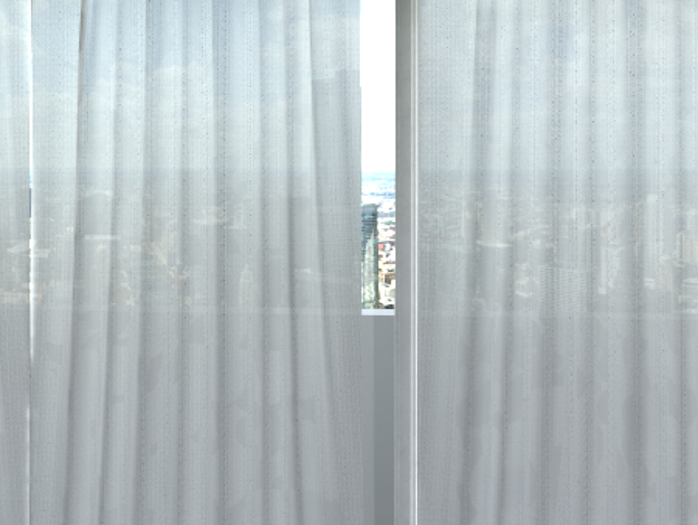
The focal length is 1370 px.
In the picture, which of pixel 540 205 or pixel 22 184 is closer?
pixel 540 205

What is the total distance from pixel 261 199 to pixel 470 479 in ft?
3.57

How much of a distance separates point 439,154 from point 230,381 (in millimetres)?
983

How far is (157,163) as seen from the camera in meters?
4.40

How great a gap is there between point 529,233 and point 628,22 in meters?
0.70

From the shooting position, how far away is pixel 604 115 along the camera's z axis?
13.6ft

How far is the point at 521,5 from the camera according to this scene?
414 centimetres

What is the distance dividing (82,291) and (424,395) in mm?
1154

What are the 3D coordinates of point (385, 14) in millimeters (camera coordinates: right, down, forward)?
(118, -798, 4383)

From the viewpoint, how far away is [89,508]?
454cm

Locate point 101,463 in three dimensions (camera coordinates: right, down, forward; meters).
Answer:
(-0.80, 0.65, 4.50)

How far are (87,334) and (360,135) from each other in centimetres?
110

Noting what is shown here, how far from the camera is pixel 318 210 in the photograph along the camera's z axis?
4.32m

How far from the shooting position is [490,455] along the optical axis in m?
4.25

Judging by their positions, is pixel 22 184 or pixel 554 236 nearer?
pixel 554 236

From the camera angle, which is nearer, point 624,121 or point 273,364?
point 624,121

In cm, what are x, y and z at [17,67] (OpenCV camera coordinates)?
(-109, -64, 449)

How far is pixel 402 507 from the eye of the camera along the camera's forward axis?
4.41 metres

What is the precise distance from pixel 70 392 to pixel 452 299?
1.27m

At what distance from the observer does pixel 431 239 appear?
4222mm

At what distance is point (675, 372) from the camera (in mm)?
4111
